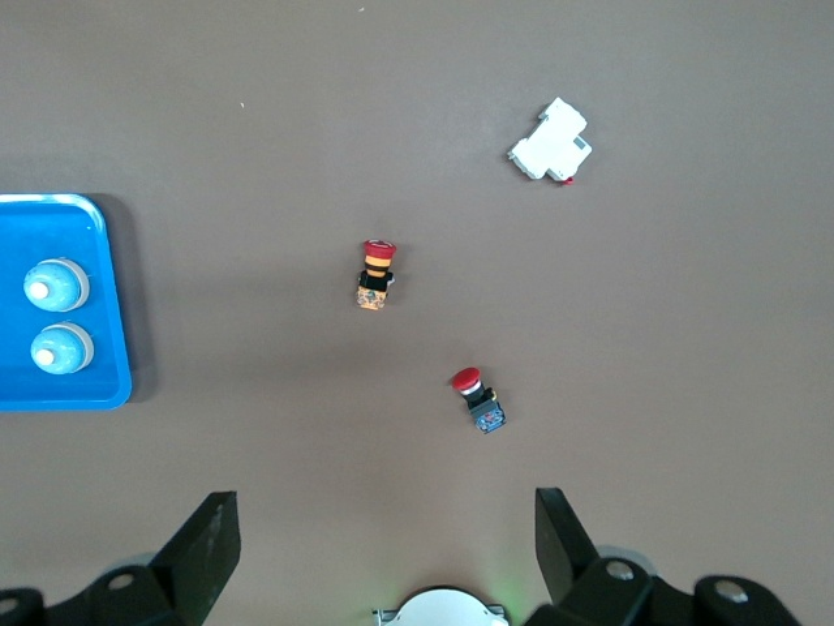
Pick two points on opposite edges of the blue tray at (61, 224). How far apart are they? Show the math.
Actual size ~ 26.4 cm
Edges: (65, 194), (65, 408)
Apparent size = 408 - 194 = 214 px
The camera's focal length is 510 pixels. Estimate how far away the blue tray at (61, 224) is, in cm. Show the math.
Depth = focal length * actual size / apparent size = 510 * 26.4 / 214 = 62.9 cm
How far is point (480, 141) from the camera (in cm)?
57.3
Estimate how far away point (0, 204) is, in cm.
56.2
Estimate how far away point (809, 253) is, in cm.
59.8
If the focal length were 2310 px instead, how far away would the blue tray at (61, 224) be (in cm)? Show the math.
Depth = focal length * actual size / apparent size = 2310 * 26.4 / 214 = 285.0 cm
